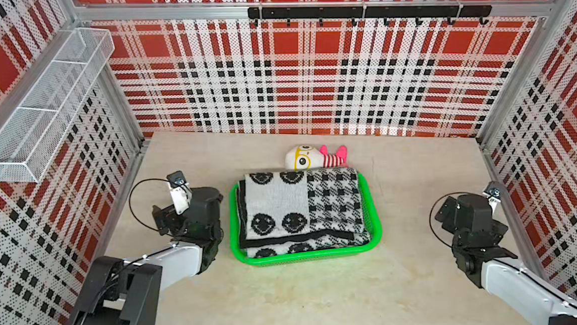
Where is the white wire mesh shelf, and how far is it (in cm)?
(23, 151), 69.6 cm
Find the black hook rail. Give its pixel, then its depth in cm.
(451, 13), 90.2 cm
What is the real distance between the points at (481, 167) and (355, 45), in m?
0.559
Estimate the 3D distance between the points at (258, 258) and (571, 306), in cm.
58.7
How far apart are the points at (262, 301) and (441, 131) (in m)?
0.825
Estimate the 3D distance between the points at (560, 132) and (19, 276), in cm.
128.7
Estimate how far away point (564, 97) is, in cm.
91.4
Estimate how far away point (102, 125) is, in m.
1.086
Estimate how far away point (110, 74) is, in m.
1.070
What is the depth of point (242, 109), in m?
1.214
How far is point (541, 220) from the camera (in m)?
1.001
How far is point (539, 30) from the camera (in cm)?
95.7
